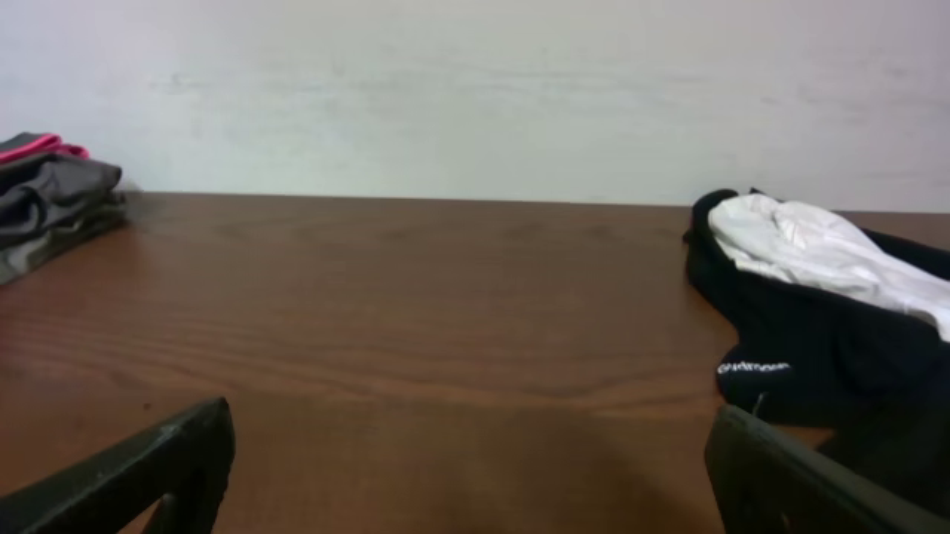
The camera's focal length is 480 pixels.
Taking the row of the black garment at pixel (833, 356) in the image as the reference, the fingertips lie below it.
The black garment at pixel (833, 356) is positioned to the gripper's right.
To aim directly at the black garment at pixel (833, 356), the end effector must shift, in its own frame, down.
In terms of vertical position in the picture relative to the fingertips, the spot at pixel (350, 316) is further up.
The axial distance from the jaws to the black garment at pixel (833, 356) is 20 cm.
